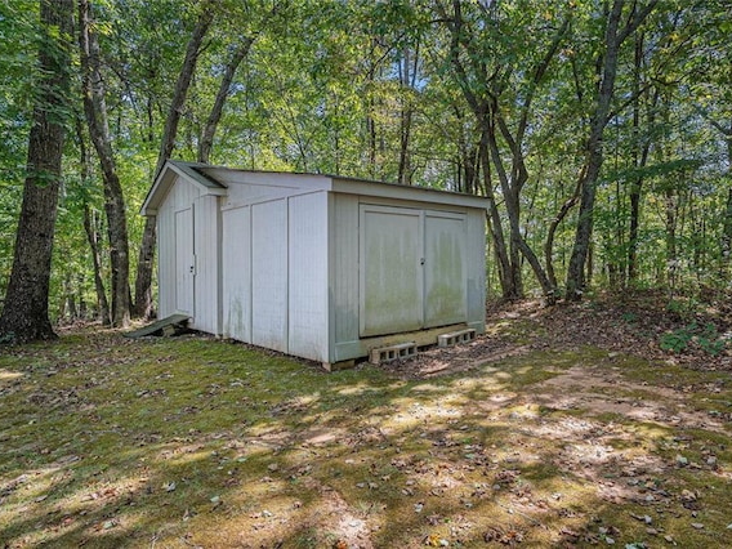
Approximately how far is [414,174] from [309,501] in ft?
49.2

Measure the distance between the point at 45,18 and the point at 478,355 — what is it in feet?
28.2

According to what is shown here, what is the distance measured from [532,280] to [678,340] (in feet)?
42.5

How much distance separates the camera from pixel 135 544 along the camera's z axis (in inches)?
85.3

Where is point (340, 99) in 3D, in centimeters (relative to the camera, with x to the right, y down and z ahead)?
(-59, -416, 1007)

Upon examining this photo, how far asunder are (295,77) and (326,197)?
994cm

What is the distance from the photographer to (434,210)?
6.70 metres

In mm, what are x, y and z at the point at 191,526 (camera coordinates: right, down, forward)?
(-937, 1356, 2294)

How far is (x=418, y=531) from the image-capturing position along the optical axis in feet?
7.25

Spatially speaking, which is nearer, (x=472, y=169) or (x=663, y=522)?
(x=663, y=522)

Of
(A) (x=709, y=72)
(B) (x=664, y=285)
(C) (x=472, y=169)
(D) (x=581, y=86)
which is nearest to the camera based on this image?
(A) (x=709, y=72)

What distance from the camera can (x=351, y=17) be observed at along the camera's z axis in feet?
24.0

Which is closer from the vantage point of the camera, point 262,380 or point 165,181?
point 262,380

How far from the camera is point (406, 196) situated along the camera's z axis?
6.17 m

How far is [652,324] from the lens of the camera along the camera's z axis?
6.81m

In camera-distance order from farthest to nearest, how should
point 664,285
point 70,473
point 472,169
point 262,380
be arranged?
1. point 472,169
2. point 664,285
3. point 262,380
4. point 70,473

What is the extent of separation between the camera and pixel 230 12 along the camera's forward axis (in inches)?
319

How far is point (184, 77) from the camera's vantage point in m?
9.53

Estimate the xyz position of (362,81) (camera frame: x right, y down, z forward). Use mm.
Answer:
(-58, -3967, 8684)

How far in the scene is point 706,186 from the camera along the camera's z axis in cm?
661

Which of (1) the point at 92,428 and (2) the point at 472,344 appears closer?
(1) the point at 92,428

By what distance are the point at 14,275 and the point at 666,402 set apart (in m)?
8.98

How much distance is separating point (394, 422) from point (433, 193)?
383 cm
